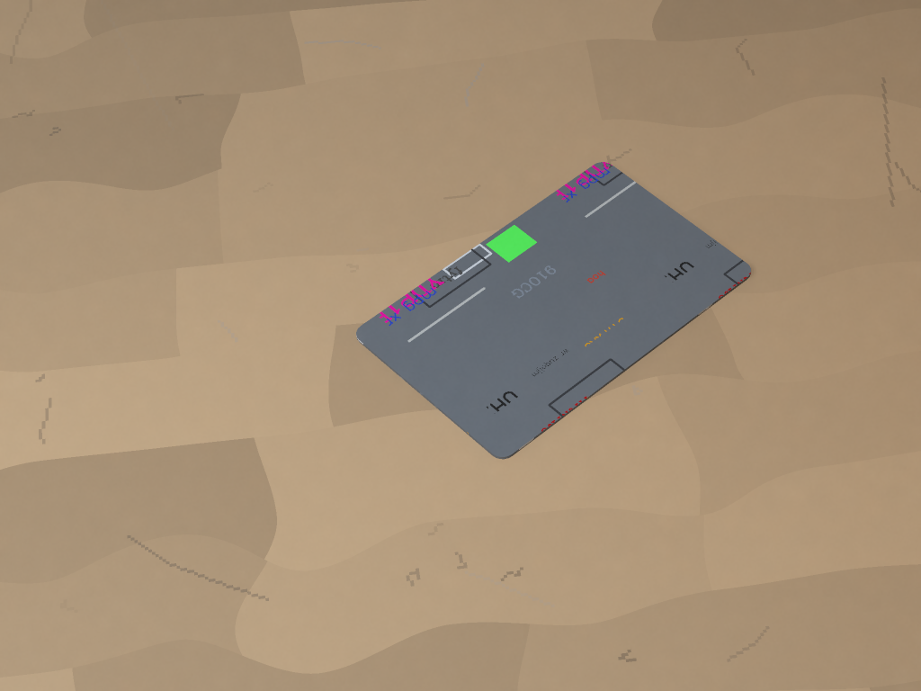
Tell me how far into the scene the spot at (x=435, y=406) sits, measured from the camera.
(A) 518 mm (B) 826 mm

A

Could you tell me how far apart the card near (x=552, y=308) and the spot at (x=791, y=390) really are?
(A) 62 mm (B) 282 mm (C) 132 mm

A

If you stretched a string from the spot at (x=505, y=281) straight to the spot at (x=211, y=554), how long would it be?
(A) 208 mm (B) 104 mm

B

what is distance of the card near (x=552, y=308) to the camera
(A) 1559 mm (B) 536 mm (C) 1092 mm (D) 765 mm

B

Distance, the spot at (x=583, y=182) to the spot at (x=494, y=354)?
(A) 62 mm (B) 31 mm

A

